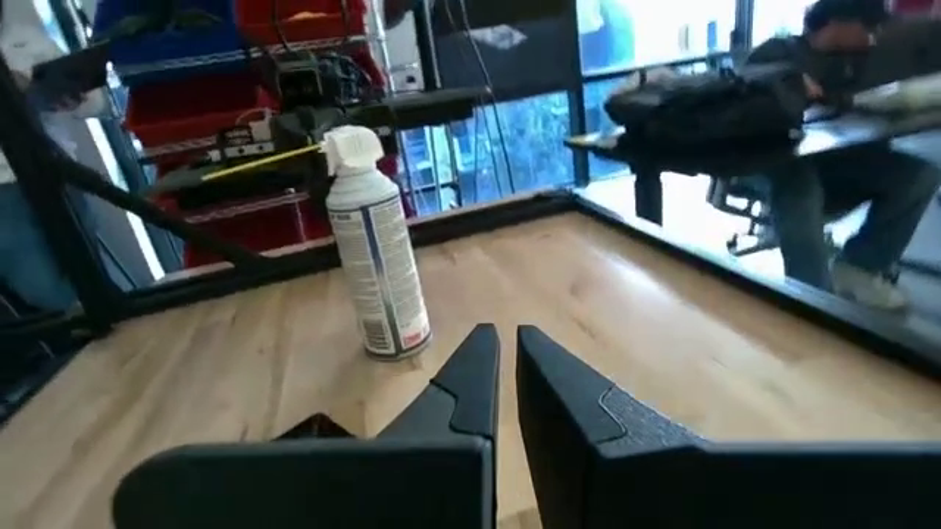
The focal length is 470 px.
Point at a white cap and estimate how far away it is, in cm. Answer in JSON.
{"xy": [355, 152], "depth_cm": 40.2}
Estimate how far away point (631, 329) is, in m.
0.431
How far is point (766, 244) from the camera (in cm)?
193.3
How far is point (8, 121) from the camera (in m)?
0.568
